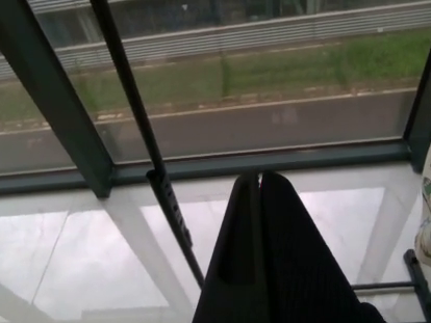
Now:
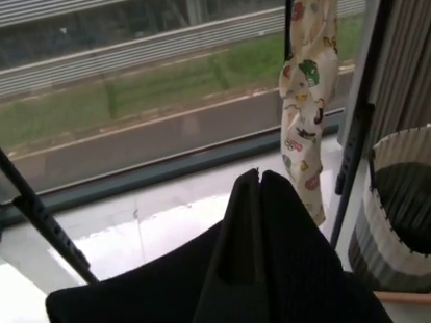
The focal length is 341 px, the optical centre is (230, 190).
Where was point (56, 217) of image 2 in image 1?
hidden
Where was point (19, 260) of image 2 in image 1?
[121, 217]
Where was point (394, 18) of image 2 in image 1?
out of view
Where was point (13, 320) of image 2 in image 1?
[107, 272]
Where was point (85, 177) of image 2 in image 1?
[189, 153]
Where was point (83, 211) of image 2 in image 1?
[182, 186]
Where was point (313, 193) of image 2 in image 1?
out of view
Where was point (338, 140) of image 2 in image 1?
out of view
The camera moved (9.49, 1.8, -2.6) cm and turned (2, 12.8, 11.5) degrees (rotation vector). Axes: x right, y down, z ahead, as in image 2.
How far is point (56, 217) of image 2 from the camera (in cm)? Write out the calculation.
Same point in image 1: hidden, so can't triangulate
Depth ≈ 142.2 cm
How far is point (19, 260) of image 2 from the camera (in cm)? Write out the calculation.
Same point in image 1: (121, 217)
Lens distortion: small
Without the rotation = (121, 217) rotated by (-2, -12.8, -11.5) degrees = (39, 264)
Parallax in x = 39 - 19 = 20 px
Pixels from centre = 39 - 230 = -191 px
Depth = (focal length · move right - pixels from centre · move ahead) / parallax = (341 · 9.49 - (-191) · (-2.6)) / 20 = (3236.09 - 496.6) / 20 = 2739.49 / 20 = 137.0 cm
